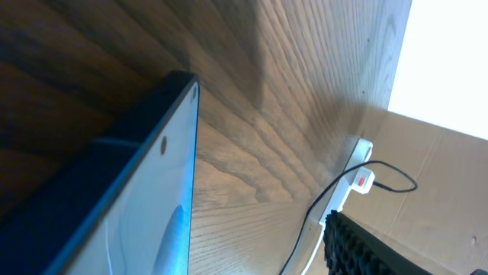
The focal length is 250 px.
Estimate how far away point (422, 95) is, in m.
0.693
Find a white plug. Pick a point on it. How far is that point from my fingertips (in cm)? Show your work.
Where the fingertips would meet: at (243, 225), depth ≈ 9.5 cm
White plug: at (361, 184), depth ≈ 49.4 cm
Ahead = object depth - fingertip depth = 49.4 - 9.5 = 39.9 cm
Right of the fingertips ≈ 23.3 cm
Down from the fingertips ≈ 5.9 cm
Straight-line distance = √(ahead² + right² + down²) = √(39.9² + 23.3² + 5.9²) = 46.6 cm
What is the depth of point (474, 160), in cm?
75.9
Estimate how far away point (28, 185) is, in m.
0.056
